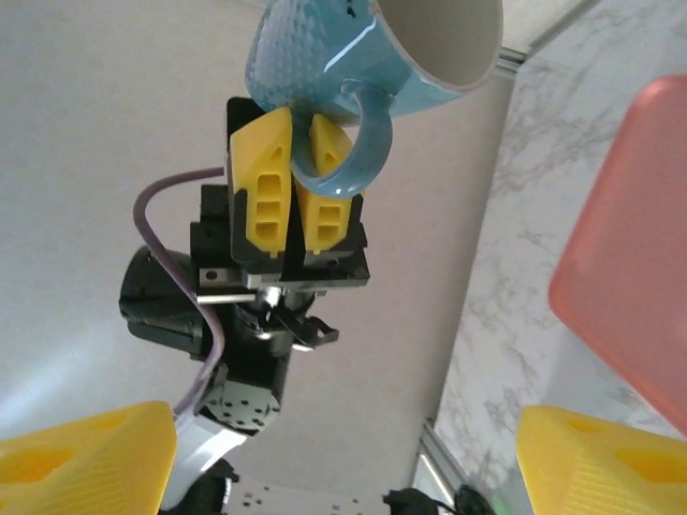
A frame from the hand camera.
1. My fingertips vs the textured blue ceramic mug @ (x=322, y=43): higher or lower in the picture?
lower
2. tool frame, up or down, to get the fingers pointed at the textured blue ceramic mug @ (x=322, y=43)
up
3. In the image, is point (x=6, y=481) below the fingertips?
yes
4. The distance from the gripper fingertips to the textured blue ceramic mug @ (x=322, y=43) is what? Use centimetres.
about 13.0 centimetres
